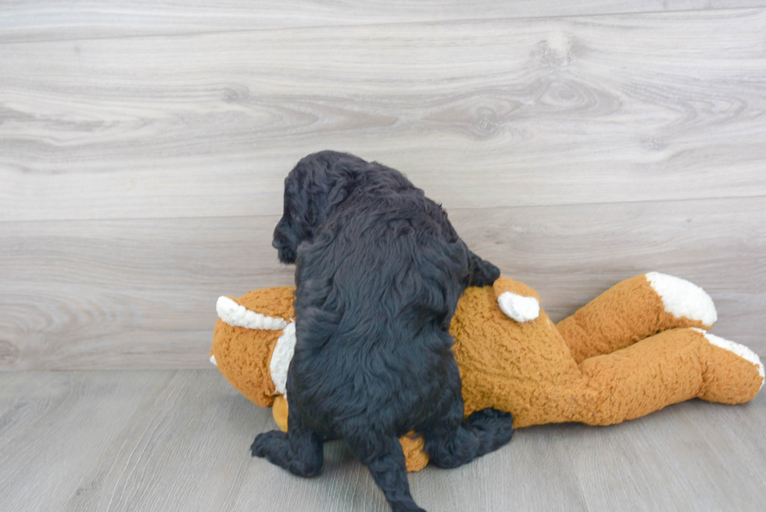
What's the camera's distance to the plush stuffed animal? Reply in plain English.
Estimated at 82.8 centimeters.
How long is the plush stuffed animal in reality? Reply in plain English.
Looks like 60.0 centimeters.
